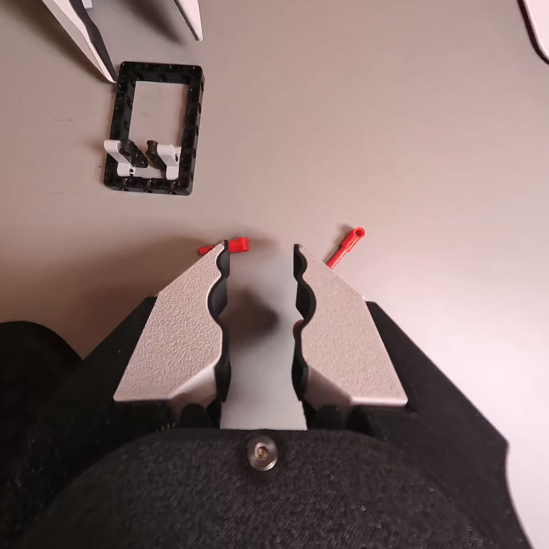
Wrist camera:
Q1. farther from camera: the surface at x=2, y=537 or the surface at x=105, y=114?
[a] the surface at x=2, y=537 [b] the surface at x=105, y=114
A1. b

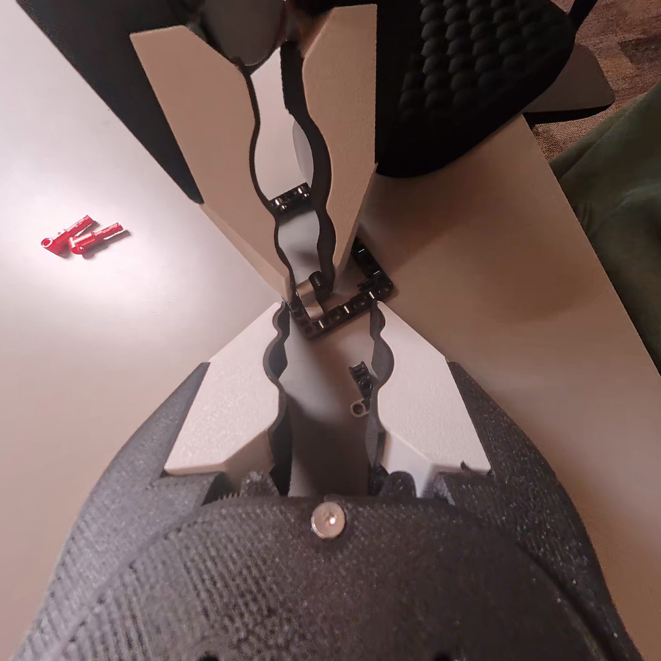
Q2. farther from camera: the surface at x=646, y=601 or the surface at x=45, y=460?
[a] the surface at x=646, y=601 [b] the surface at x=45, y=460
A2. b

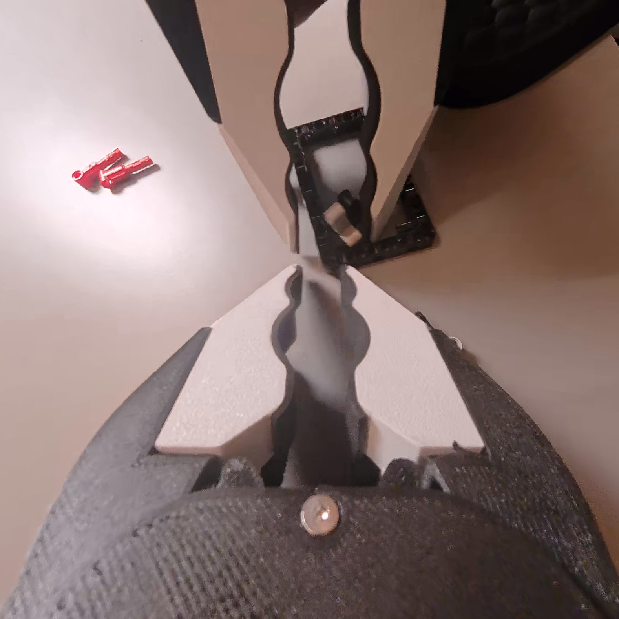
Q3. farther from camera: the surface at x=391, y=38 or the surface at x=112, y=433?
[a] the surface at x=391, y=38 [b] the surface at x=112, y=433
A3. a

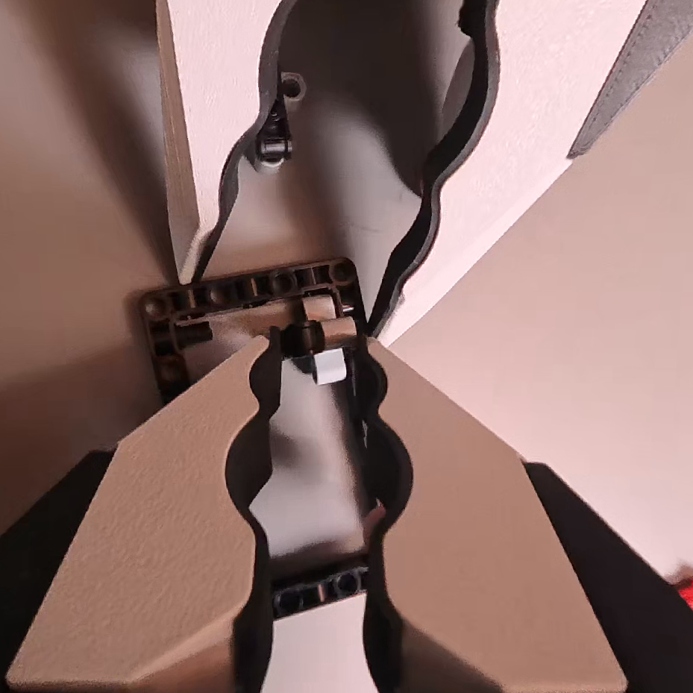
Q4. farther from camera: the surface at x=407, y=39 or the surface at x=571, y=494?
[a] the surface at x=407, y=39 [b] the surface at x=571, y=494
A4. a

